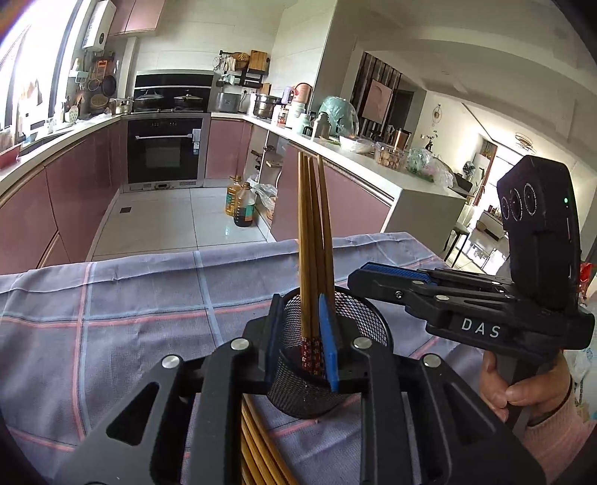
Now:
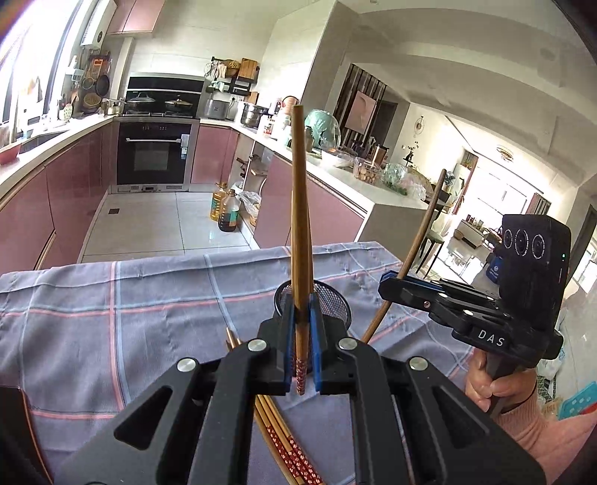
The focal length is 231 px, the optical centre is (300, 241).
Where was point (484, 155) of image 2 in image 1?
[503, 143]
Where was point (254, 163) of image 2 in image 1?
[269, 154]
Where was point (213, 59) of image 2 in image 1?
[221, 52]
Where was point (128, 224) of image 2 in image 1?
[140, 222]
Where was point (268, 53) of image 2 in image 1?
[277, 44]
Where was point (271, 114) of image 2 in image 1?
[284, 103]
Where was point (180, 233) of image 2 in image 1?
[193, 230]
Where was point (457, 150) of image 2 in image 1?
[476, 140]
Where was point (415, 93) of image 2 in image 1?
[431, 81]
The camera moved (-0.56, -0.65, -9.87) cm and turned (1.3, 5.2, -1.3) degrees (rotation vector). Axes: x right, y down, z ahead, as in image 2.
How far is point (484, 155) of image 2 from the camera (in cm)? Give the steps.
In image 1: (503, 143)
Lens distortion: too large to triangulate
Estimated depth ≈ 480.4 cm
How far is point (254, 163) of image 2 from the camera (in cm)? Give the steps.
In image 1: (269, 154)
Lens distortion: small
Corrected for the turn = (269, 154) rotated by (-1.3, -5.2, 1.3) degrees = (250, 158)
Disparity in y = 158 - 163 = -5 px, too small to triangulate
Estimated depth ≈ 171.6 cm
